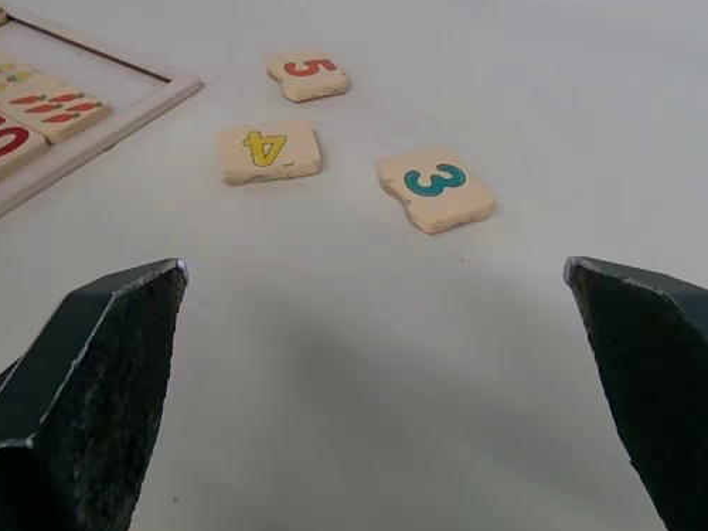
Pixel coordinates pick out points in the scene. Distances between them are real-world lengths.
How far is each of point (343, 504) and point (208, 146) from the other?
0.135 metres

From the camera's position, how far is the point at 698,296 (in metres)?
0.077

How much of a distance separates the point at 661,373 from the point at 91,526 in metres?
0.075

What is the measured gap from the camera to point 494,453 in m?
0.124

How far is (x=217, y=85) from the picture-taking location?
0.227 metres

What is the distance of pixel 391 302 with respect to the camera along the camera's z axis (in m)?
0.154

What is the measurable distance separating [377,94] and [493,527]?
168 mm

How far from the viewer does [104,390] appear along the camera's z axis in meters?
0.067

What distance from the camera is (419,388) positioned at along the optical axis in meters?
0.136

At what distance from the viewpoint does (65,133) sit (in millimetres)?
195

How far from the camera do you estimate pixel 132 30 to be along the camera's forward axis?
25.8cm

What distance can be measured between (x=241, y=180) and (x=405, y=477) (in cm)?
10.9

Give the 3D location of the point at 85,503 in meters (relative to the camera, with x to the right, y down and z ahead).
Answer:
(-0.031, 0.027, 0.063)

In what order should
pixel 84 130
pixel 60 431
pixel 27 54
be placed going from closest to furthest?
pixel 60 431 → pixel 84 130 → pixel 27 54

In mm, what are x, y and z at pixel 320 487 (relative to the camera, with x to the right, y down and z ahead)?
(-7, 47, 120)

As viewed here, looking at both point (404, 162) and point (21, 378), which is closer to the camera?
point (21, 378)

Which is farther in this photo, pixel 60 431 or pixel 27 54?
pixel 27 54

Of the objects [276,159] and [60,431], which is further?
[276,159]

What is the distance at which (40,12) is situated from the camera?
26.8 cm

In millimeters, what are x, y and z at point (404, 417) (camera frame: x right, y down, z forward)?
(11, 35, 131)

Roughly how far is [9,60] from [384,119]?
16.7cm

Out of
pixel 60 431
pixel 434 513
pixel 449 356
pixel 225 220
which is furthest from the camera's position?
pixel 225 220

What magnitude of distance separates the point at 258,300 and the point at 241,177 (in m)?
0.052
